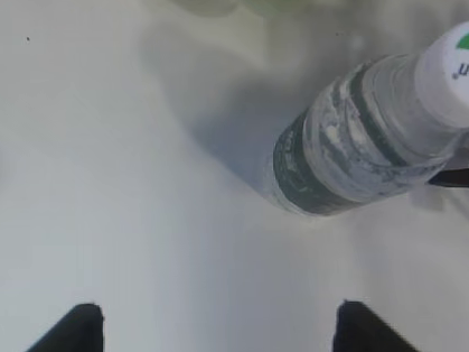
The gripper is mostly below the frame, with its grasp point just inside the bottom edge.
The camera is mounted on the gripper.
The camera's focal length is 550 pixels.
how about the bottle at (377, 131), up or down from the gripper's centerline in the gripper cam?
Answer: up
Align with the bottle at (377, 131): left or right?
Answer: right
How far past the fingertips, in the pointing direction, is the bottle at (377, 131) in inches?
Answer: 4.3
